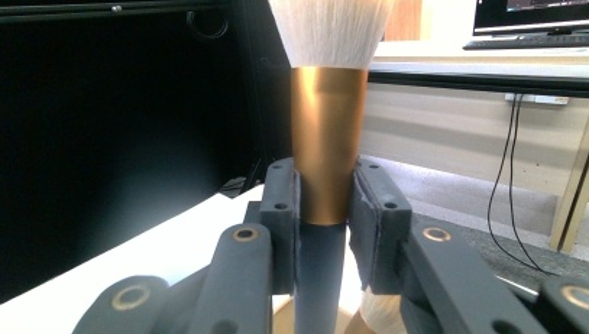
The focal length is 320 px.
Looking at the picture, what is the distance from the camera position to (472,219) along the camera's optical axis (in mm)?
1336

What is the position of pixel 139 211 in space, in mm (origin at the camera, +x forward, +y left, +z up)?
(1286, 632, -184)

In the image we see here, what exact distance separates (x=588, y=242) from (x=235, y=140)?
1.49m

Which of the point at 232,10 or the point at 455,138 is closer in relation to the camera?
the point at 455,138

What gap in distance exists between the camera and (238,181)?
1.64 m

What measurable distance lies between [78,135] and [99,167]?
0.432ft

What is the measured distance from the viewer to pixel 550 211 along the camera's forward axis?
115.5 centimetres

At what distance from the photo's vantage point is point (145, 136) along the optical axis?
122.9 centimetres

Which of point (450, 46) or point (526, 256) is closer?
point (526, 256)

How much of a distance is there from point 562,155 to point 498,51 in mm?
417

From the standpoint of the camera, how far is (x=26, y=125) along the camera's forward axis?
95.1 centimetres

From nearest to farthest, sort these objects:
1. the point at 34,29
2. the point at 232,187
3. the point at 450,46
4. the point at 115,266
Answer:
the point at 115,266 → the point at 34,29 → the point at 450,46 → the point at 232,187

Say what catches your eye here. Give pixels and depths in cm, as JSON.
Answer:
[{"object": "gold ferrule", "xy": [327, 129], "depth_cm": 7.7}]

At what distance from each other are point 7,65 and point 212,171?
0.81 metres

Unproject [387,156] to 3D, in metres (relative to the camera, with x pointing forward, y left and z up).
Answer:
(1.493, -0.441, 0.048)

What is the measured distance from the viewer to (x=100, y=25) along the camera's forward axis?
1023mm

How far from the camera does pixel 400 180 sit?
1.51 m

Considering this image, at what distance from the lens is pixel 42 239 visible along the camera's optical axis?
1055 mm
